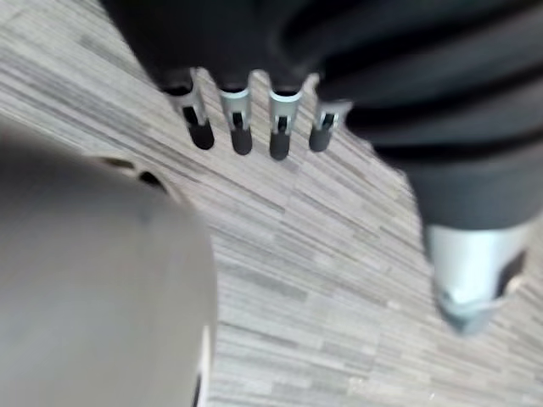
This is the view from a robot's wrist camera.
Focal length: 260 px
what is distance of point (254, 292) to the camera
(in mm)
About 618 millimetres.
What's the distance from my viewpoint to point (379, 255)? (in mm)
About 810 millimetres.
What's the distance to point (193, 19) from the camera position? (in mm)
About 65 millimetres.
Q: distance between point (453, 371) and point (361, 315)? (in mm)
About 491 millimetres.
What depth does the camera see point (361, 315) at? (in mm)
About 757 millimetres.
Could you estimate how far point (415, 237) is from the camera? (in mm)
About 890 millimetres.
